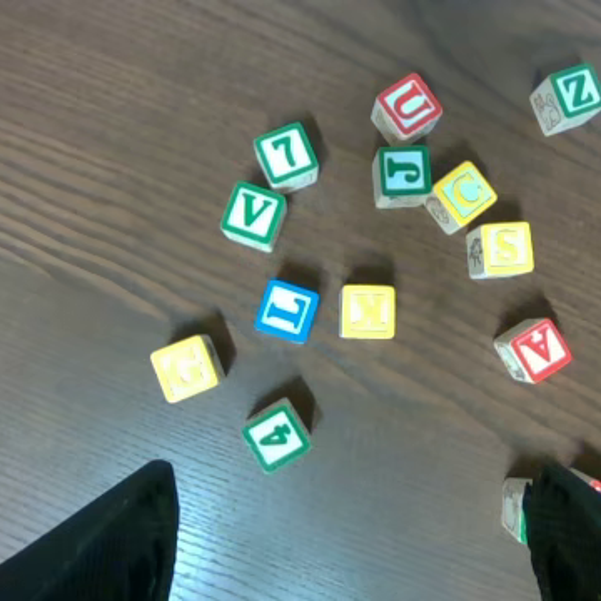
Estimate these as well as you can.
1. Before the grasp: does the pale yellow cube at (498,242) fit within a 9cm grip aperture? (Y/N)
Y
